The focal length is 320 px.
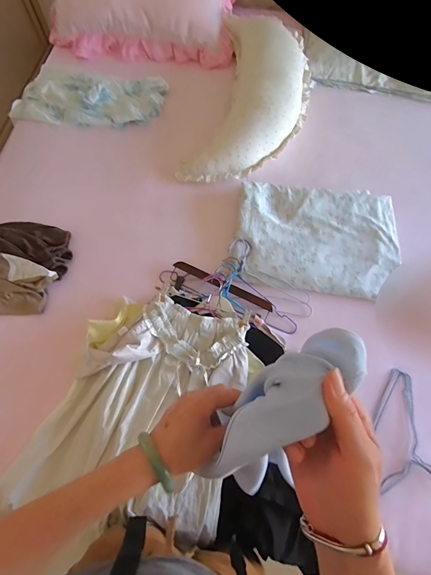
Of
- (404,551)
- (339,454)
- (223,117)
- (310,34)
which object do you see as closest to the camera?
(339,454)

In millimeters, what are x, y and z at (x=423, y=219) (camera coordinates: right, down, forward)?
(759, -248, 1185)

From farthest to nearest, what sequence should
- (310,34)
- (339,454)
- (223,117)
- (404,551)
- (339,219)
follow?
1. (310,34)
2. (223,117)
3. (339,219)
4. (404,551)
5. (339,454)

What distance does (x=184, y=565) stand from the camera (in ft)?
1.323

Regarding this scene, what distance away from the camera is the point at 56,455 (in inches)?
28.83

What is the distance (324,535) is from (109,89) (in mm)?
1424

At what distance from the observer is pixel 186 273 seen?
960mm

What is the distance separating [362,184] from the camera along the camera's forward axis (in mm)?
1224

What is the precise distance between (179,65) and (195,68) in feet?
0.227

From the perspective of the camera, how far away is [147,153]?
1136 mm

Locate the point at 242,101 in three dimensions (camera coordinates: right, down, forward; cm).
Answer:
(9.6, -65.3, 113.7)

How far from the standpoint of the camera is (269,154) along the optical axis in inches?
42.00

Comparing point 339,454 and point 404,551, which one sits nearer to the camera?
point 339,454

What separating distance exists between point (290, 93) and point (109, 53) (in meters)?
0.776

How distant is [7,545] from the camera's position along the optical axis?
28.0 cm

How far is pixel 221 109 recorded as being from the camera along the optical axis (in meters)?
1.177

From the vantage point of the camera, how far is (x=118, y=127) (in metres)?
1.172

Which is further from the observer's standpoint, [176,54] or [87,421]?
[176,54]

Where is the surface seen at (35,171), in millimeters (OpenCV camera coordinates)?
(-612, -396, 1105)

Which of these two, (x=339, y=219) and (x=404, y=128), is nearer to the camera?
(x=339, y=219)

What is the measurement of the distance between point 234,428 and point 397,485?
73.1cm

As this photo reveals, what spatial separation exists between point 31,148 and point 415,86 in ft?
4.677

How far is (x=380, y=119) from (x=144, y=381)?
128.1 centimetres
